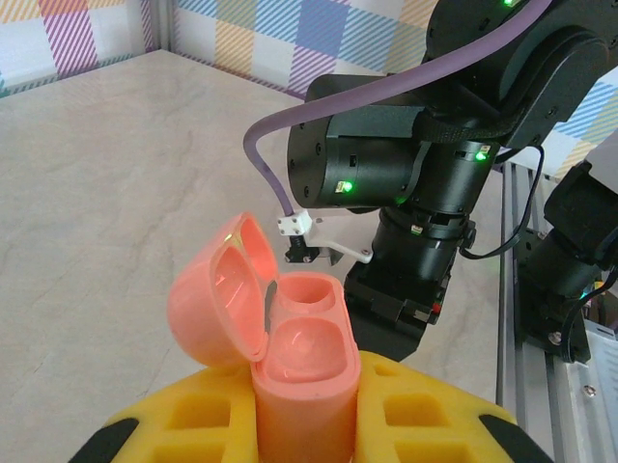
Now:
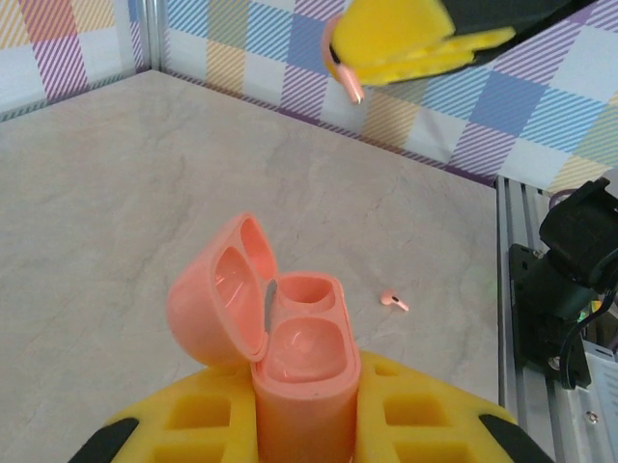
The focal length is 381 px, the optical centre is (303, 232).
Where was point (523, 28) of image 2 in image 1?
moved
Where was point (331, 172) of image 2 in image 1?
hidden
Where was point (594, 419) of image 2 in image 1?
[592, 392]
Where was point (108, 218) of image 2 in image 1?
[115, 187]
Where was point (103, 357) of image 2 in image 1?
[108, 315]
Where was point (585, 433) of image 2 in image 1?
[582, 405]
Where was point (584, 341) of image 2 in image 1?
[586, 320]
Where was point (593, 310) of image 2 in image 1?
[595, 287]
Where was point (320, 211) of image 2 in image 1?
hidden
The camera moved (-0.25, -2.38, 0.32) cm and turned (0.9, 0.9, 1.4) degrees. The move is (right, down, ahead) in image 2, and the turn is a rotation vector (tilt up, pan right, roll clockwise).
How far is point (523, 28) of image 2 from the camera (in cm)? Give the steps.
In image 1: it moved, so can't triangulate
Estimated depth ≈ 12.9 cm
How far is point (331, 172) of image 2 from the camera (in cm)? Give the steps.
In image 1: hidden, so can't triangulate
Estimated depth ≈ 59.2 cm
